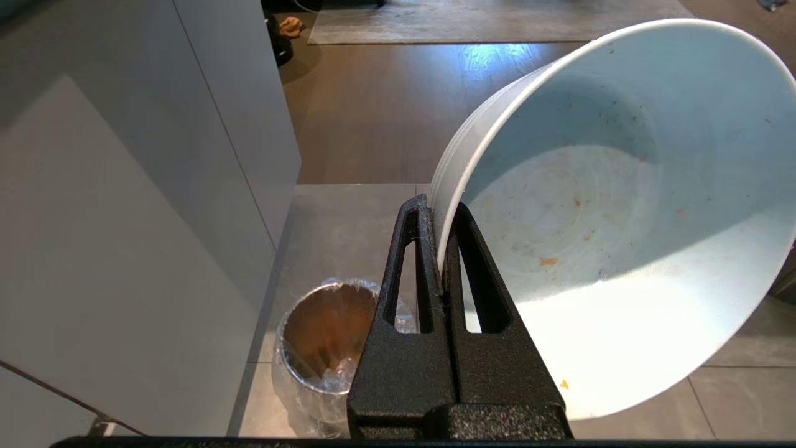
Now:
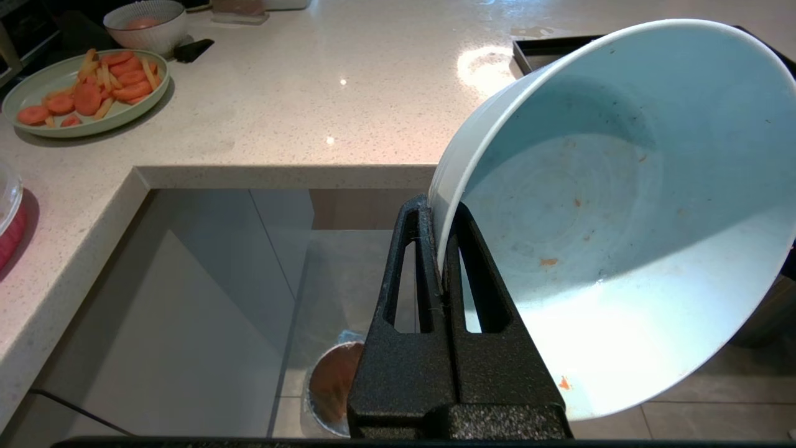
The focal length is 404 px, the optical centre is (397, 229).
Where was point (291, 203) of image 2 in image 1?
[269, 132]
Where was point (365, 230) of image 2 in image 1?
[360, 184]
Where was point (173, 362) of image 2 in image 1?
[75, 263]
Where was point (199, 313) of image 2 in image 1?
[124, 211]
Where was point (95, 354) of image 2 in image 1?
out of view
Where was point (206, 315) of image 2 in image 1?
[137, 218]
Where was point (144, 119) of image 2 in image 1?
out of view
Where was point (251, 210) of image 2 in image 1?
[212, 112]
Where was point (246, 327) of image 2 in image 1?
[204, 257]
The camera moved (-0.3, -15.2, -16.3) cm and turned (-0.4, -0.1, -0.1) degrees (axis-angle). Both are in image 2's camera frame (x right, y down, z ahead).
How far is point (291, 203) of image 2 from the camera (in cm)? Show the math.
In image 1: (269, 132)
Lens distortion: small
With the camera's turn undone = (269, 132) rotated by (0.4, 0.1, 0.1) degrees = (270, 129)
Disparity in y = 129 - 203 = -74 px
Pixels from centre = 129 - 229 = -100 px
Depth = (focal length * move down - pixels from centre * move ahead) / disparity = (404 * (-15.2) - (-100) * (-16.3)) / (-74) = (-6140.8 - 1630) / (-74) = -7770.8 / (-74) = 105.0 cm
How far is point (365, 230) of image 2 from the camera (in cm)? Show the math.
In image 1: (360, 184)
Lens distortion: small
With the camera's turn undone = (360, 184) rotated by (0.4, 0.1, 0.1) degrees = (361, 181)
Disparity in y = 181 - 230 = -49 px
Pixels from centre = 181 - 229 = -48 px
Depth = (focal length * move down - pixels from centre * move ahead) / disparity = (404 * (-15.2) - (-48) * (-16.3)) / (-49) = (-6140.8 - 782.4) / (-49) = -6923.2 / (-49) = 141.3 cm
